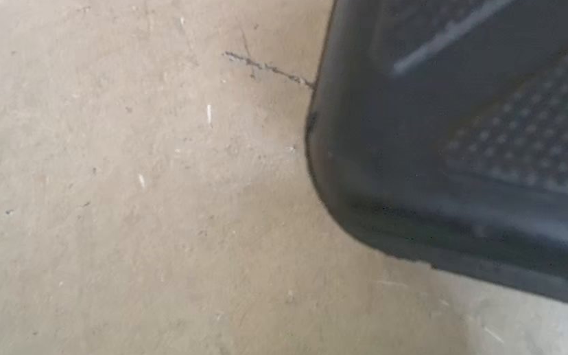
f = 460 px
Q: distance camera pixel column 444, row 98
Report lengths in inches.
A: around 2.3 in
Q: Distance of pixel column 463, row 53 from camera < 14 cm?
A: yes
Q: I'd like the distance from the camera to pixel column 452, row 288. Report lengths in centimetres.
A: around 11.3 cm
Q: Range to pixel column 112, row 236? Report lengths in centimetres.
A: around 14.2 cm
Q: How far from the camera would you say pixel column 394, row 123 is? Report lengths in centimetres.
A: around 5.9 cm
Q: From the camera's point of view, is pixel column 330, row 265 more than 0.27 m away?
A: no
